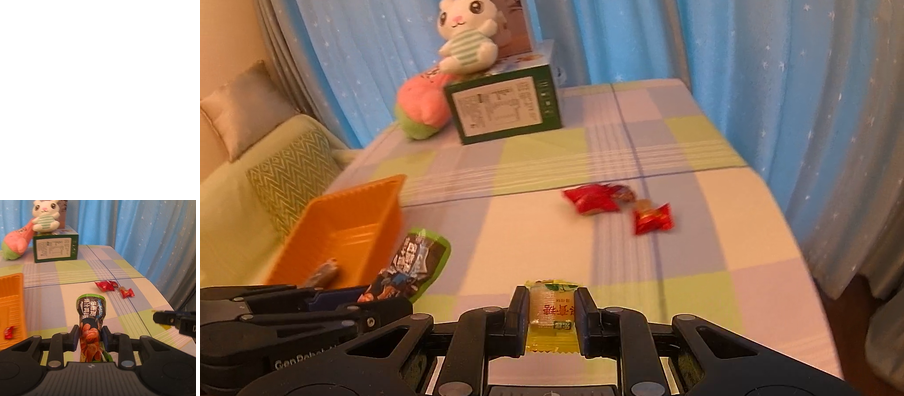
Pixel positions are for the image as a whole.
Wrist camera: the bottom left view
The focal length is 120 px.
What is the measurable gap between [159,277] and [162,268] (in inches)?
4.26

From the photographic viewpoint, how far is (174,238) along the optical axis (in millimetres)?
813

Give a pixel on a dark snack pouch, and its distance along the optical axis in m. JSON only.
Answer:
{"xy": [90, 324], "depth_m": 0.149}

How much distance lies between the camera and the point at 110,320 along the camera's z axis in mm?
345

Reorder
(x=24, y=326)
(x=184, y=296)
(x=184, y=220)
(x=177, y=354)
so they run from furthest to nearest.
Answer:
(x=184, y=296), (x=184, y=220), (x=24, y=326), (x=177, y=354)

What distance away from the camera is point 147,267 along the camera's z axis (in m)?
1.04

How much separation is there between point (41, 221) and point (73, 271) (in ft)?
0.87

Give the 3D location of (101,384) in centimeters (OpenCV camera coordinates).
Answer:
(0.2, 3.9, 4.6)

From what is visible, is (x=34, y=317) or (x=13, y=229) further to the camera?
(x=13, y=229)

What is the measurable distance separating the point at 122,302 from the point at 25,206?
90.7 centimetres

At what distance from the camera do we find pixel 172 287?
1.07 metres

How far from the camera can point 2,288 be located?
0.31m

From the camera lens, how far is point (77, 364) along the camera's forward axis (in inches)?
2.35

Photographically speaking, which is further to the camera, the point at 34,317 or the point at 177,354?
the point at 34,317

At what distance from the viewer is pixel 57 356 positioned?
6.7cm

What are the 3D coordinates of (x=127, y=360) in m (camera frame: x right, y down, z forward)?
(0.017, 0.036, 0.064)

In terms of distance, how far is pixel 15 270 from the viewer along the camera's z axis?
0.44m

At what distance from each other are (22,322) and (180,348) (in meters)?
0.43
